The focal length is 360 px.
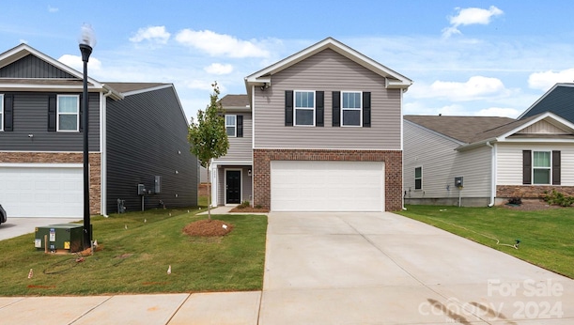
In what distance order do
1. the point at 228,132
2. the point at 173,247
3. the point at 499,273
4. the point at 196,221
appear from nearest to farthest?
the point at 499,273 < the point at 173,247 < the point at 196,221 < the point at 228,132

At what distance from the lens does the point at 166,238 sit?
10.2 meters

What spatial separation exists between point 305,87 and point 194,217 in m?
7.36

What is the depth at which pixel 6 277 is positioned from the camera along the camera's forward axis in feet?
24.0

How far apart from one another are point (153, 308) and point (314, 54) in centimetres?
1324

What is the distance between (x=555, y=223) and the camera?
13.4m

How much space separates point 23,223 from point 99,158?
378cm

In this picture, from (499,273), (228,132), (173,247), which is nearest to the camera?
(499,273)

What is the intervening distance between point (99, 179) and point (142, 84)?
9.07 meters

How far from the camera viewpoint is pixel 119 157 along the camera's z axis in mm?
17848

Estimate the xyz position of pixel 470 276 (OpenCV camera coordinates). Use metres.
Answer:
(3.62, 2.26, 7.18)

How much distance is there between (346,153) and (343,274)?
30.1 ft

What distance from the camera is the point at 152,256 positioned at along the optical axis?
28.1 ft

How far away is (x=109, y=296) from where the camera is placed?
6.21 metres

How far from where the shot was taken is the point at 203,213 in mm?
14974

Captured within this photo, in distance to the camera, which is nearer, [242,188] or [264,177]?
[264,177]

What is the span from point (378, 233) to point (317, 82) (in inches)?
307

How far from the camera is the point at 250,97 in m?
18.4

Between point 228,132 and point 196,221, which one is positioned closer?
point 196,221

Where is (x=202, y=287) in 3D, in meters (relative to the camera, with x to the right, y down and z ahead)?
(-1.53, 2.27, 6.52)

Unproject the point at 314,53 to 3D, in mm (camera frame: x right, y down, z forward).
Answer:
(1212, -4879, 16162)

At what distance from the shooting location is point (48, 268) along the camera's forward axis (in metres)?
7.90

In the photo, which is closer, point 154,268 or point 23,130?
point 154,268
